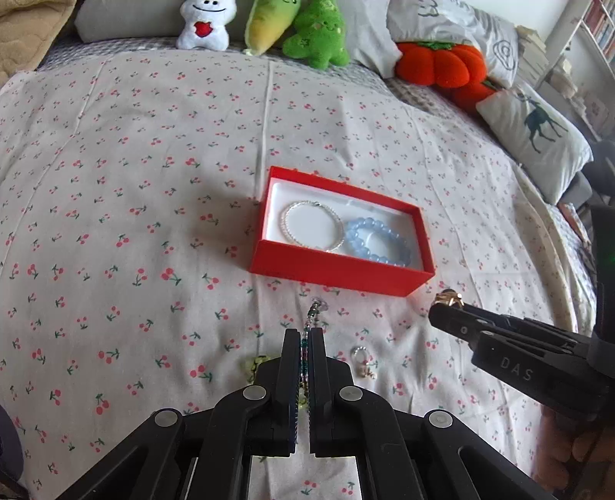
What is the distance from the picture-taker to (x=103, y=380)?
0.545 ft

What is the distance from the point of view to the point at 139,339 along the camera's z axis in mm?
194

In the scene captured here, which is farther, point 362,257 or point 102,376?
point 362,257

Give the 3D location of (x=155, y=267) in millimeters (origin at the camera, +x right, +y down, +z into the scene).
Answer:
(-136, 8, 228)

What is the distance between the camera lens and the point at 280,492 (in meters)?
0.161

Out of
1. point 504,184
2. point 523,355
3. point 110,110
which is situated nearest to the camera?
point 523,355

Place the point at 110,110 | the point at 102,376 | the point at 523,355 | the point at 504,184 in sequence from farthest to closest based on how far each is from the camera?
1. the point at 504,184
2. the point at 110,110
3. the point at 102,376
4. the point at 523,355

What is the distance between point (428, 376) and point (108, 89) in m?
0.597

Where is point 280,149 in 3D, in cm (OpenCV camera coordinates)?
(-3.8, -14.7, 36.3)

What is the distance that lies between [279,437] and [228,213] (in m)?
0.254

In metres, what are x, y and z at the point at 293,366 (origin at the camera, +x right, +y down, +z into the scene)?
(-0.005, 0.037, 0.092)

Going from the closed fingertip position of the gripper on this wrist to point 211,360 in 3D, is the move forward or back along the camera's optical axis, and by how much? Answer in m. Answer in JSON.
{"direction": "forward", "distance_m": 0.077}

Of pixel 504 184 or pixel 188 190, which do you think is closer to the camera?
pixel 188 190

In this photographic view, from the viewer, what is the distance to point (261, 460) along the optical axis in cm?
17.5

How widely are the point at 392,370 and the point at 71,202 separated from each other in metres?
0.389

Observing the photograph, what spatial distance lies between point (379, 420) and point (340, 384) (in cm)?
2.3

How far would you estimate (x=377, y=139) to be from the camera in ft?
1.459

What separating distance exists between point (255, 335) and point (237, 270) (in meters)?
0.066

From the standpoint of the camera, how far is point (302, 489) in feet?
0.546

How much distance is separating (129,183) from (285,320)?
0.755 feet

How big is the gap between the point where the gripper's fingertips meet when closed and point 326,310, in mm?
142

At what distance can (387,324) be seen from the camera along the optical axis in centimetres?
28.3

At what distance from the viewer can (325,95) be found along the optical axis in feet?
1.402

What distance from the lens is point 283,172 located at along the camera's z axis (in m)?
0.279

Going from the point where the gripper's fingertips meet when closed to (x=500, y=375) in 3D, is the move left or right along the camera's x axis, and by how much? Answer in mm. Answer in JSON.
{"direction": "right", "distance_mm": 95}

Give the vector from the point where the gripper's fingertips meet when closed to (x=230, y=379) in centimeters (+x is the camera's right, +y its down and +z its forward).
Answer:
(-6.2, 6.2, 7.6)

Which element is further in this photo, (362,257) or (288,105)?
(288,105)
